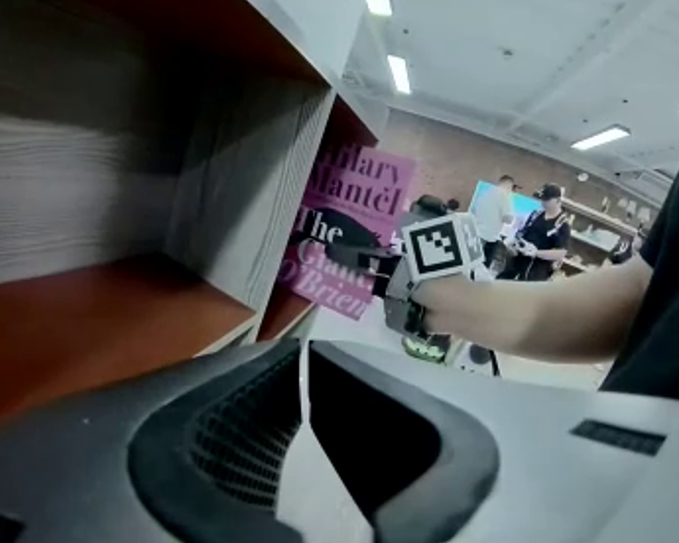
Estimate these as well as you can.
I want to know how far the spot at pixel (418, 144) is from the camera.
a: 405 centimetres
b: 1840 centimetres
c: 190 centimetres
d: 863 centimetres
a
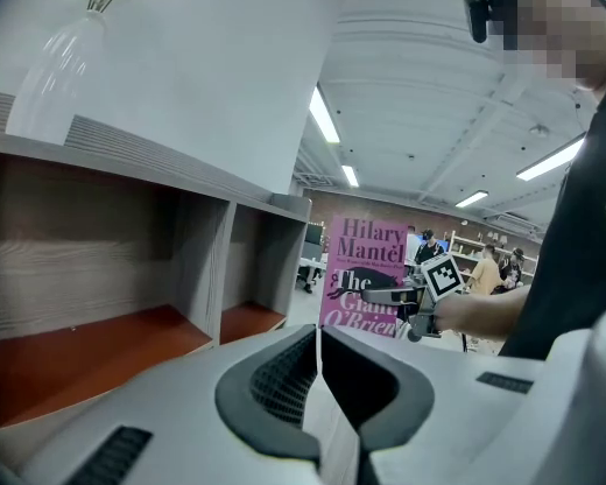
I want to know how far the spot at pixel (428, 289) is from the camera.
a: 87 centimetres
b: 27 centimetres
c: 48 centimetres
b
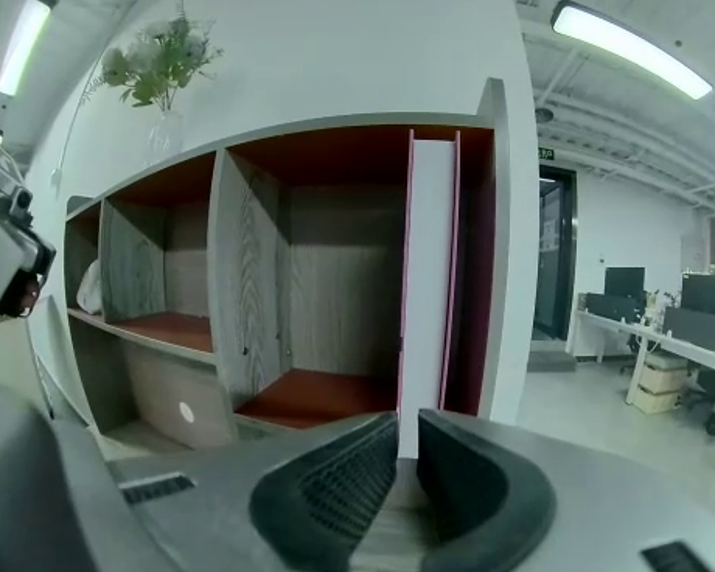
I want to know how far the spot at pixel (599, 341) is from the camera.
a: 189 centimetres
b: 390 centimetres
c: 808 centimetres
a
